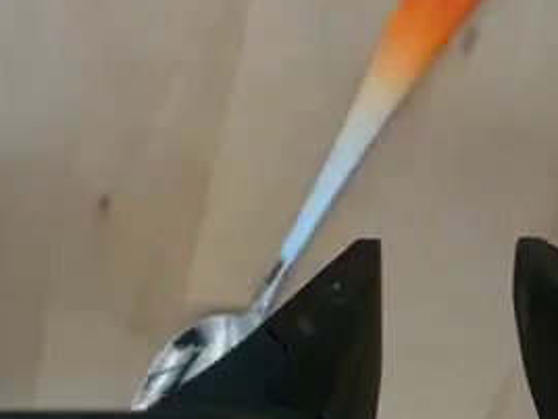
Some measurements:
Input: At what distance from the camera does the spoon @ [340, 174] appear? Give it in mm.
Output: The spoon @ [340, 174] sits about 160 millimeters away.
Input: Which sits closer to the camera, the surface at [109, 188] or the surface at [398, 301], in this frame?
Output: The surface at [398, 301] is nearer.
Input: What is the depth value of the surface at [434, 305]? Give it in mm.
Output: I'd say 157 millimeters.
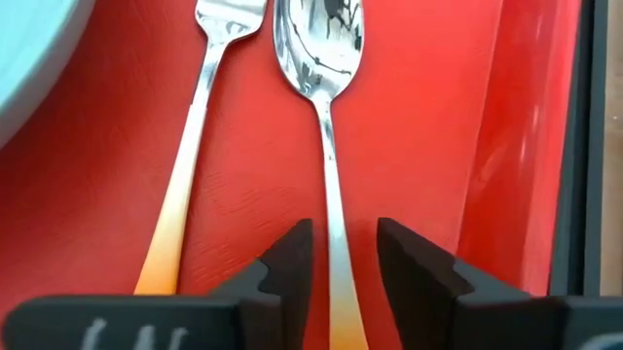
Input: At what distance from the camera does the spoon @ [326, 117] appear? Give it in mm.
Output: The spoon @ [326, 117] sits about 116 millimeters away.
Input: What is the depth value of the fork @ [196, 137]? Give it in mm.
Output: I'd say 107 millimeters.
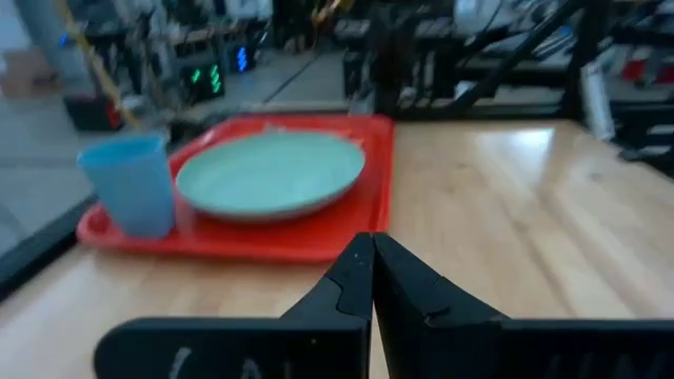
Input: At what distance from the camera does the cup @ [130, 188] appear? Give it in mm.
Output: The cup @ [130, 188] sits about 341 millimeters away.
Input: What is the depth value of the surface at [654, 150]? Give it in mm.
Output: I'd say 666 millimeters.
